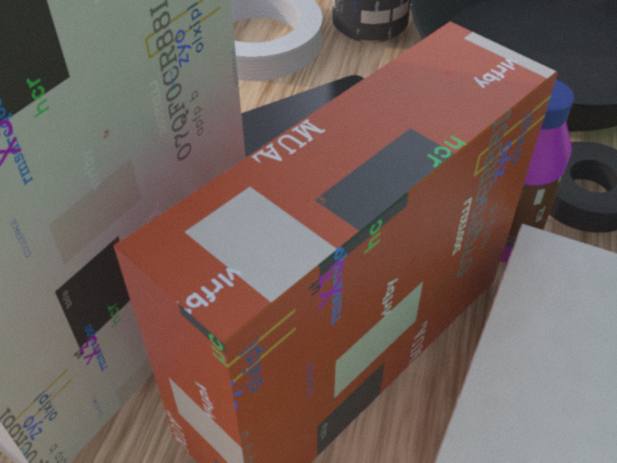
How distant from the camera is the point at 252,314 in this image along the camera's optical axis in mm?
248

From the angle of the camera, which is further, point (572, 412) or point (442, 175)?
point (572, 412)

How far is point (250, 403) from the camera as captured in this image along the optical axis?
28.2 cm

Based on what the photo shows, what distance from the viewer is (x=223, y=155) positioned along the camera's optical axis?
379 millimetres

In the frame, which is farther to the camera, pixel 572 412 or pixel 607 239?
pixel 607 239

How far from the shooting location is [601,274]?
0.40 metres

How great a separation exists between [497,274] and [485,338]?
0.341 feet

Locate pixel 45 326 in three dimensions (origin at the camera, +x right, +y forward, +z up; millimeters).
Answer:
(-115, 315, -41)

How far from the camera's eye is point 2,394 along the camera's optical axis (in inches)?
12.22

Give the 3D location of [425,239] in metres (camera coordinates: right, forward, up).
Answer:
(0.053, 0.329, -0.004)

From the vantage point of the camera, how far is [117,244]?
0.27m

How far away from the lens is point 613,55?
2.017 feet

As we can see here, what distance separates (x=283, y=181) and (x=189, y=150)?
0.08 meters

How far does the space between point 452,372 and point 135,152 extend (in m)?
0.22

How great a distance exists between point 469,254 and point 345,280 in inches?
4.98

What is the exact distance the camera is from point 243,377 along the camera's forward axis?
265 mm

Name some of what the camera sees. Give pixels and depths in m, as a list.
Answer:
- box (335,250): 0.268 m

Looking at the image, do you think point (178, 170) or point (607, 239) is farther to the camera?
point (607, 239)
